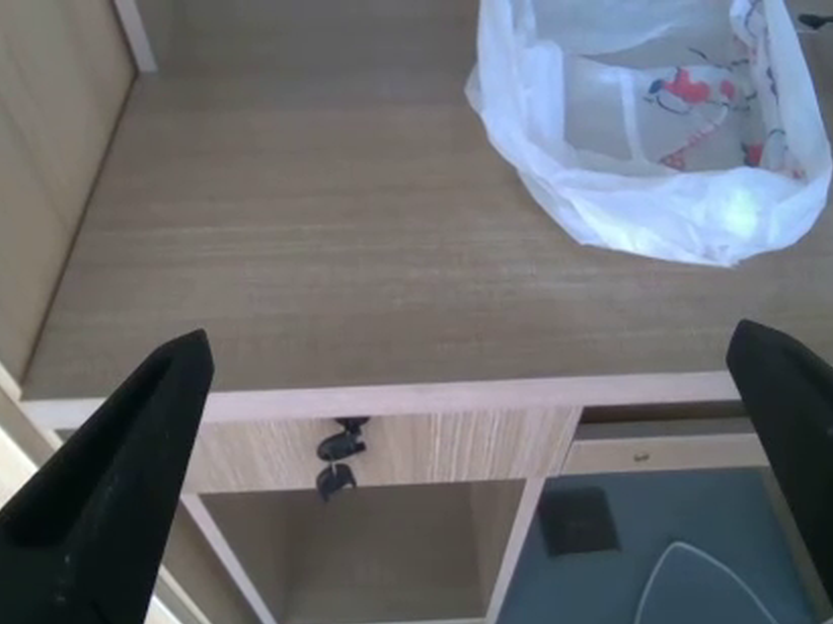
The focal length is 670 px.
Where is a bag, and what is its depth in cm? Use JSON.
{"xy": [651, 122], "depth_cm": 49.2}
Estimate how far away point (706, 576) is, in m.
1.03
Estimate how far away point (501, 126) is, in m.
0.42
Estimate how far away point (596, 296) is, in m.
0.40
